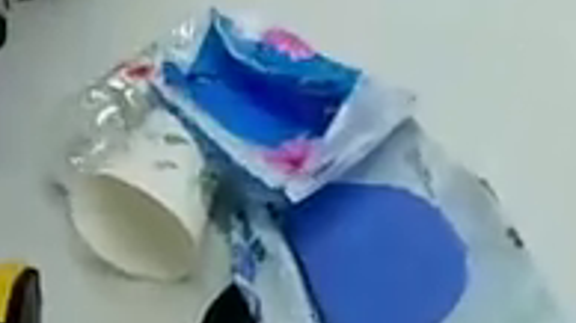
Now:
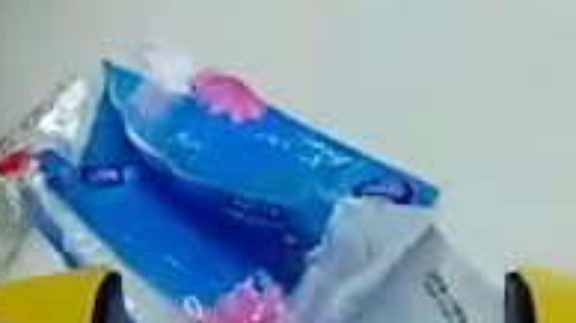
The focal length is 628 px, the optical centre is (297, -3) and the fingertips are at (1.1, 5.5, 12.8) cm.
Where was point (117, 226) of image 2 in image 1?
[215, 107]
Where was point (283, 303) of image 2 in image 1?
[318, 141]
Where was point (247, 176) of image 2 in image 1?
[307, 72]
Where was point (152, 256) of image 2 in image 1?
[238, 123]
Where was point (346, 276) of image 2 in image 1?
[358, 131]
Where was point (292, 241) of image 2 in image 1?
[328, 111]
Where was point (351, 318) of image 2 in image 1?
[361, 162]
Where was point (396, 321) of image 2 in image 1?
[389, 172]
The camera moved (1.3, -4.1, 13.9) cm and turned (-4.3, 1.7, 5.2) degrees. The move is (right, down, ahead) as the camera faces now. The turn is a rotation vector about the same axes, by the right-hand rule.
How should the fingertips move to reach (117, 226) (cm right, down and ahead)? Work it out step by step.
Same point in image 1: (215, 107)
Lens distortion: too large to triangulate
Depth ≈ 20.4 cm
Right of the camera ≈ -6.3 cm
Down from the camera ≈ 8.1 cm
Offset = (right, down, depth) - fingertips = (-6.3, 8.1, 20.4) - (1.1, 5.5, 12.8) = (-7.4, 2.6, 7.6) cm
Between the fingers? no
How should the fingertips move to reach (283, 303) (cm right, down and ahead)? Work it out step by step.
Same point in image 1: (318, 141)
Lens distortion: too large to triangulate
Depth ≈ 16.7 cm
Right of the camera ≈ -0.4 cm
Down from the camera ≈ 8.9 cm
Offset = (right, down, depth) - fingertips = (-0.4, 8.9, 16.7) - (1.1, 5.5, 12.8) = (-1.5, 3.4, 3.9) cm
Between the fingers? no
